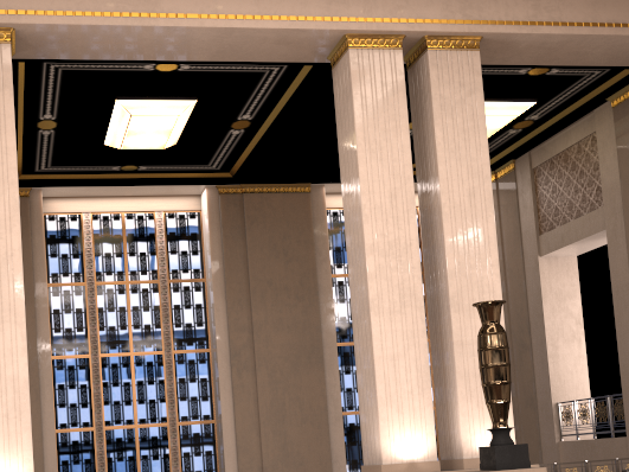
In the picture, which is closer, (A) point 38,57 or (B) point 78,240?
(A) point 38,57

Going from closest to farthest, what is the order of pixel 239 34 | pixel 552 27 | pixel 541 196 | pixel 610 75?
pixel 239 34, pixel 552 27, pixel 610 75, pixel 541 196

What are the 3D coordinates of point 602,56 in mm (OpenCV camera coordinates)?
(3858, -2371, 14922)

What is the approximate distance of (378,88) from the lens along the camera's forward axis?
1330 cm

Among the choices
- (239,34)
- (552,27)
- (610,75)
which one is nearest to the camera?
(239,34)

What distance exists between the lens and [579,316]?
61.7 ft

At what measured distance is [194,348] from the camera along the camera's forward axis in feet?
63.5

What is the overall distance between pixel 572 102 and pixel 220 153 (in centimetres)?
575

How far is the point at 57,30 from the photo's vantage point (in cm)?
1232

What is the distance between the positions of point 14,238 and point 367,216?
4.20 m

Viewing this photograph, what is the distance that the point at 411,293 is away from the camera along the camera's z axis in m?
12.8

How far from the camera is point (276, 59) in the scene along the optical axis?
1387cm

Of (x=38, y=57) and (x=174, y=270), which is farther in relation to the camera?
(x=174, y=270)

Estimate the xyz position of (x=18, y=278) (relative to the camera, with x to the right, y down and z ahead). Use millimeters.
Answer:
(-3319, 459, 11539)

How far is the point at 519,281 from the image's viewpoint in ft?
63.7

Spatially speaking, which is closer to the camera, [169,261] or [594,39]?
[594,39]

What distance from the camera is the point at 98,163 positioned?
17987 mm

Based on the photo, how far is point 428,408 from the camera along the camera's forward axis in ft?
41.2

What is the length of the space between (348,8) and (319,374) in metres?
8.00

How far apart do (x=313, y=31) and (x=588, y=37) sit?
145 inches

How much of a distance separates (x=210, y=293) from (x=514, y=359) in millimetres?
5778

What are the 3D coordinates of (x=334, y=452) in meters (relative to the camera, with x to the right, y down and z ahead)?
(0.38, 3.98, 19.05)

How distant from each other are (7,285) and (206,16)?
3950 millimetres
